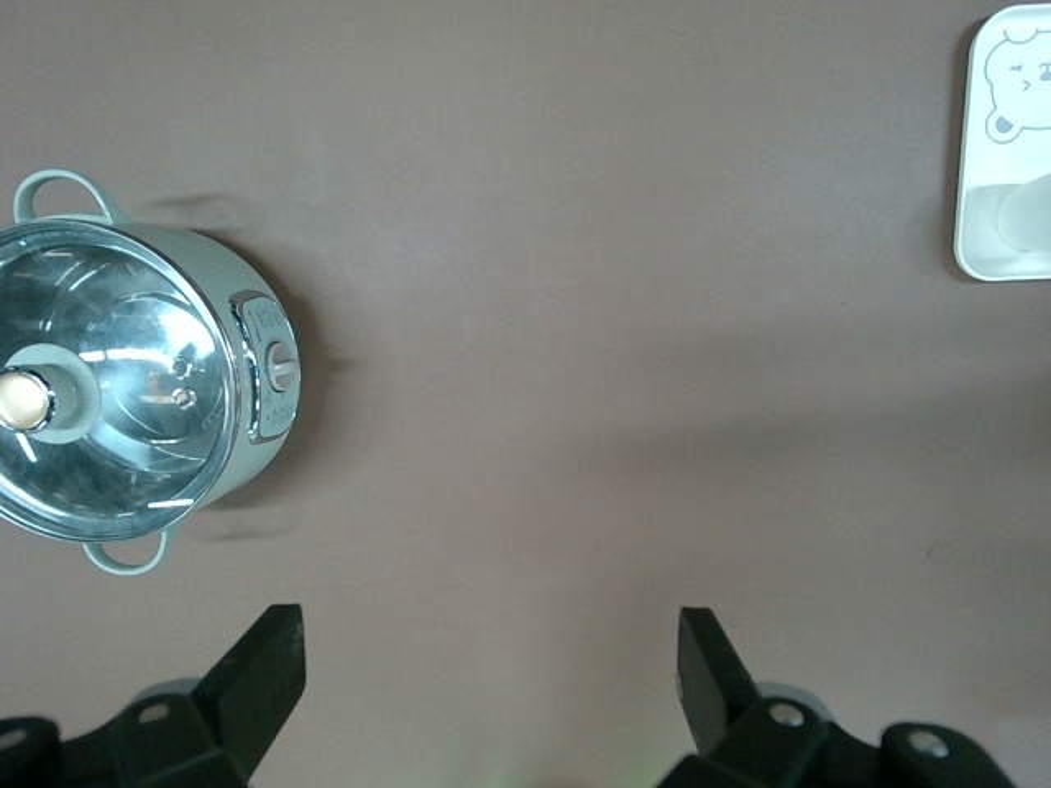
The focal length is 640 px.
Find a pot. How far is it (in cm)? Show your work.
Location: (151, 353)
Opposite edges: (42, 534), (191, 233)
Apparent size = √((191 - 42)² + (534 - 233)²) = 336 px
Real size ≈ 26.1 cm
Distance = focal length × real size / apparent size = 640 × 26.1 / 336 = 49.7 cm
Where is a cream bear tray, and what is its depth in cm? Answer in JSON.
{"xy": [1005, 160], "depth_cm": 54.6}
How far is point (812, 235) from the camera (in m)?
0.564
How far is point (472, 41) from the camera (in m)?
0.543
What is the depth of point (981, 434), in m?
0.591
